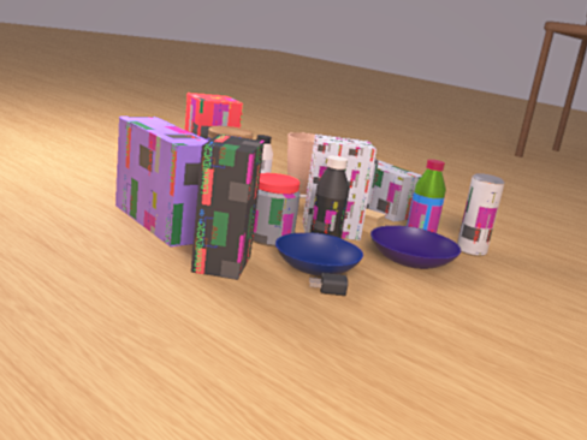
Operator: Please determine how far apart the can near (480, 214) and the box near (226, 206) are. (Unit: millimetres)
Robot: 450 millimetres
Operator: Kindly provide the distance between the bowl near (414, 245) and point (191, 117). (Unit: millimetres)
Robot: 430 millimetres
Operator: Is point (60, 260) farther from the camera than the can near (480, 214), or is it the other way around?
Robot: the can near (480, 214)
